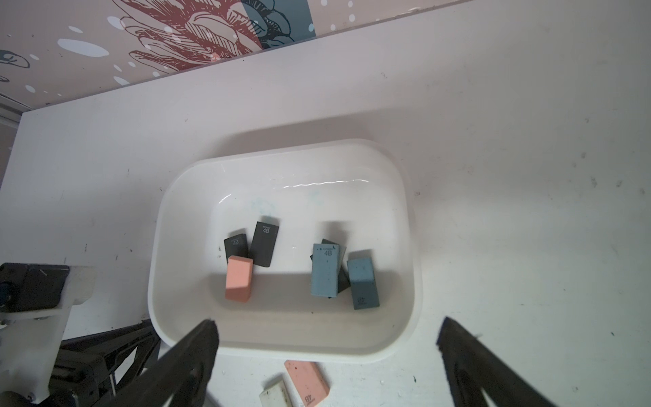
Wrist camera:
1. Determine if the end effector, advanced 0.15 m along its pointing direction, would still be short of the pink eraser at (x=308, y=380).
no
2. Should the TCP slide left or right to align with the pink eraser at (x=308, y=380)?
Easy: left.
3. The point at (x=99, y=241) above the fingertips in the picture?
Yes.
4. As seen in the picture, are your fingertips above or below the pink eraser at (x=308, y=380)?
The fingertips appear above the pink eraser at (x=308, y=380) in the picture.
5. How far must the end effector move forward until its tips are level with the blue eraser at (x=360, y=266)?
Looks like 11.5 cm.
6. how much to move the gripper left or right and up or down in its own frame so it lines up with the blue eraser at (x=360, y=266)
Go 3.2 cm right and 6.8 cm down.
